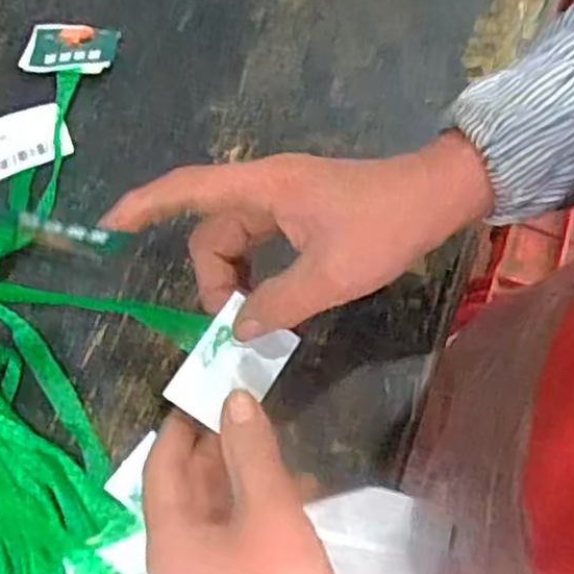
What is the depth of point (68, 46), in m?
0.511
